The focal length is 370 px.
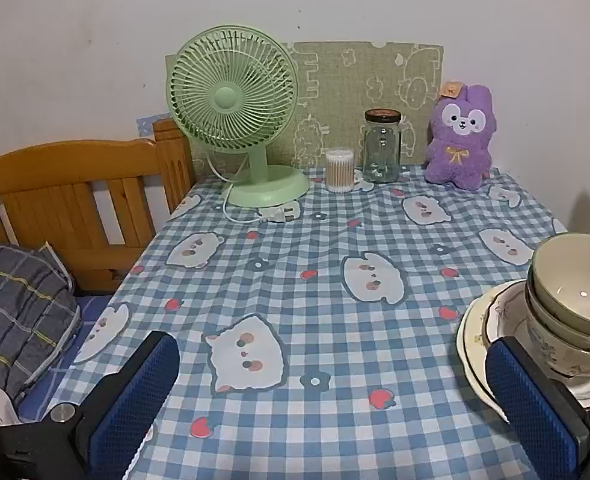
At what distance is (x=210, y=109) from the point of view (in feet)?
1.776

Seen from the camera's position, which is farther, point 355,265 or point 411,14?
point 411,14

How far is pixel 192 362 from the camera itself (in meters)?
0.361

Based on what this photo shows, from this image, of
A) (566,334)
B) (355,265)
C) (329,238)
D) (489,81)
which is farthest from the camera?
(489,81)

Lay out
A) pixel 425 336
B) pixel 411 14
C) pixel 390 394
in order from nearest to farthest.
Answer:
1. pixel 390 394
2. pixel 425 336
3. pixel 411 14

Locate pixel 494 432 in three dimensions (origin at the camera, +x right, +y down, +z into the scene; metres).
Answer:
(0.167, 0.169, 0.253)

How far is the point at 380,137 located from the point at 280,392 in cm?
51.5

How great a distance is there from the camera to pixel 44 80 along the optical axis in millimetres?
725

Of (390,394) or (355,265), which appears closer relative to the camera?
(390,394)

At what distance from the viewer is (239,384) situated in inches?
13.25

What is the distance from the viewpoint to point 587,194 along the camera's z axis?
30.96 inches

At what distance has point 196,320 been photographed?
0.415 m

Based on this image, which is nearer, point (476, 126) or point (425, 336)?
point (425, 336)

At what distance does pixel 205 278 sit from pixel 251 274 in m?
0.064

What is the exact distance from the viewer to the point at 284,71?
20.63 inches

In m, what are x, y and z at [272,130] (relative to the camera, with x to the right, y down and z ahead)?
(-0.038, -0.177, 0.584)

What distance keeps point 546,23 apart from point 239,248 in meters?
0.820

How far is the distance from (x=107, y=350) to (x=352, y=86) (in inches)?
25.84

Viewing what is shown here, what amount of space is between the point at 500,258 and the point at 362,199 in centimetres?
27.5

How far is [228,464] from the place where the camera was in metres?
0.262

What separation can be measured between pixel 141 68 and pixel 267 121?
392mm

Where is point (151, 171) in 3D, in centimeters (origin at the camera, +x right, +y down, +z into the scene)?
(-33.6, -15.6, 80.8)

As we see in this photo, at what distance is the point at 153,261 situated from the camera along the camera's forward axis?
0.534m
